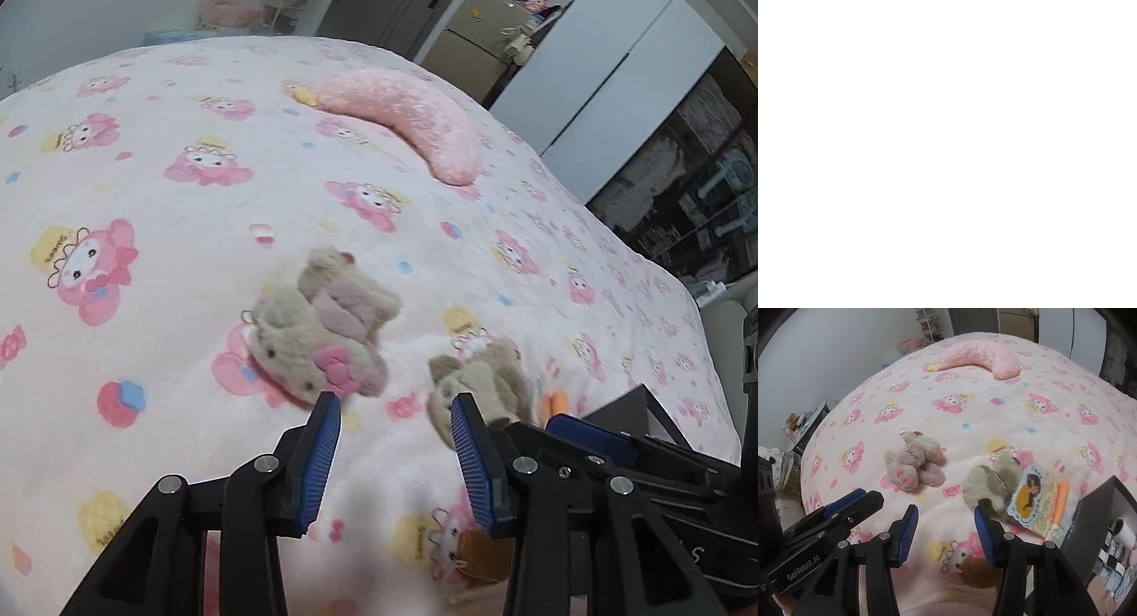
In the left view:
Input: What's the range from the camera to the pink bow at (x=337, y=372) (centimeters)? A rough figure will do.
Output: 19 centimeters
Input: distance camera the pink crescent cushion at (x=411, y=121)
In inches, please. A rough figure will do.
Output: 21 inches
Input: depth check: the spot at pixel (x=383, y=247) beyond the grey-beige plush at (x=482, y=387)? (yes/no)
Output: yes
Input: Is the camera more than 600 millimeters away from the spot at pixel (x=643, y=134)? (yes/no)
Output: yes
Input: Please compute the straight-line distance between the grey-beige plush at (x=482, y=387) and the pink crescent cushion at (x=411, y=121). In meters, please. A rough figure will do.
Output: 0.49 meters
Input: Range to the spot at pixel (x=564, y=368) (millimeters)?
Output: 362 millimeters
